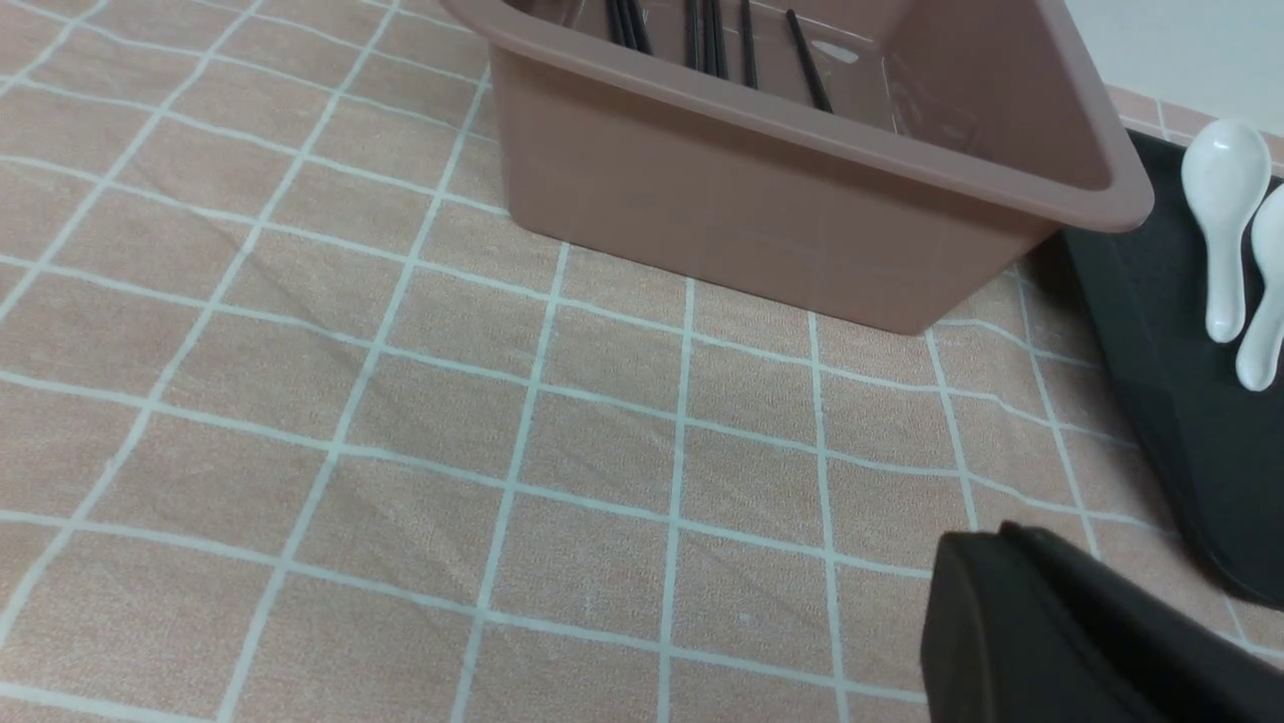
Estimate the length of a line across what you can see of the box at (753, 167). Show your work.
True size ≈ 19.8 cm
Edge pixels: (504, 167), (1142, 167)
Size in pixels = 1142 - 504 = 638 px
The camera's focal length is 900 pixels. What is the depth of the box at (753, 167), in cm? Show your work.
Depth = focal length · true size / size in pixels = 900 · 19.8 / 638 = 27.9 cm
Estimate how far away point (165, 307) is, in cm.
24.0
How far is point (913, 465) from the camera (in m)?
0.286
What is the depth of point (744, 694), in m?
0.216
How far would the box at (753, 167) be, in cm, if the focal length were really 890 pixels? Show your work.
Depth = focal length · true size / size in pixels = 890 · 19.8 / 638 = 27.6 cm
